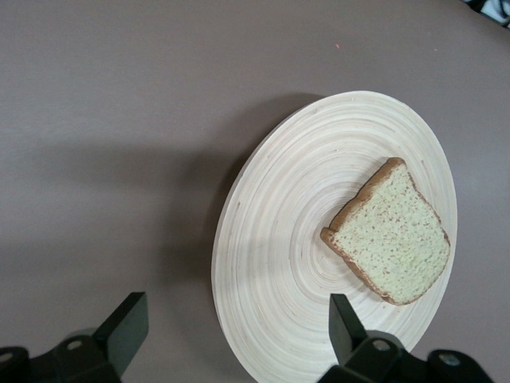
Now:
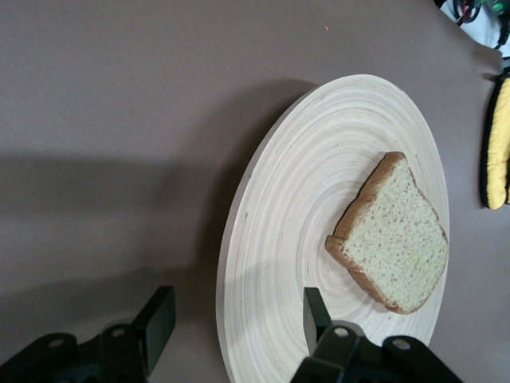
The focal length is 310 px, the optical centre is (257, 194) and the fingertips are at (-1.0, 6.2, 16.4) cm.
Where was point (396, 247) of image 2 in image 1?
[390, 244]
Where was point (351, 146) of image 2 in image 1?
[350, 151]
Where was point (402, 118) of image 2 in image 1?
[405, 127]
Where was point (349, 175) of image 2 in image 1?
[348, 177]
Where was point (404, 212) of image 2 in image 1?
[401, 213]
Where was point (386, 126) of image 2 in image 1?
[388, 134]
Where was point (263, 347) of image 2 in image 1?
[252, 307]
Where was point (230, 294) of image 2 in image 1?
[221, 260]
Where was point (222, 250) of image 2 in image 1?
[218, 228]
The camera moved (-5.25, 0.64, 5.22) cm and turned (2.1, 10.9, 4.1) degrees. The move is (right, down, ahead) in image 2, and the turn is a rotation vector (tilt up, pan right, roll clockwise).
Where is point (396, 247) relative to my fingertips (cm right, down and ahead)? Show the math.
In image 1: (390, 244)
Lens distortion: small
Corrected for the turn = (390, 244) rotated by (-2.1, -10.9, -4.1) degrees = (329, 245)
Shift in x = 329 - 396 = -67 px
Pixels from centre = 329 - 257 = 72 px
Depth = (focal length * move right - pixels from centre * move ahead) / shift = (310 * (-5.25) - 72 * 5.22) / (-67) = (-1627.5 - 375.84) / (-67) = -2003.34 / (-67) = 29.9 cm
Right of the camera = (x - centre x) * depth / focal length = (396 - 257) * 29.9 / 310 = 13.4 cm
Down from the camera = (y - centre y) * depth / focal length = (247 - 194) * 29.9 / 310 = 5.1 cm
Offset = (right, down, depth) - fingertips = (13.4, 5.1, 29.9) - (-1.0, 6.2, 16.4) = (14.4, -1.1, 13.5) cm
Between the fingers? no
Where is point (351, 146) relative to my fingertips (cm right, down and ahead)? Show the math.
In image 1: (350, 151)
Lens distortion: small
Corrected for the turn = (350, 151) rotated by (-2.1, -10.9, -4.1) degrees = (286, 160)
Shift in x = 286 - 351 = -65 px
Pixels from centre = 286 - 257 = 29 px
Depth = (focal length * move right - pixels from centre * move ahead) / shift = (310 * (-5.25) - 29 * 5.22) / (-65) = (-1627.5 - 151.38) / (-65) = -1778.88 / (-65) = 27.4 cm
Right of the camera = (x - centre x) * depth / focal length = (351 - 257) * 27.4 / 310 = 8.3 cm
Down from the camera = (y - centre y) * depth / focal length = (146 - 194) * 27.4 / 310 = -4.2 cm
Offset = (right, down, depth) - fingertips = (8.3, -4.2, 27.4) - (-1.0, 6.2, 16.4) = (9.3, -10.4, 11.0) cm
Between the fingers? no
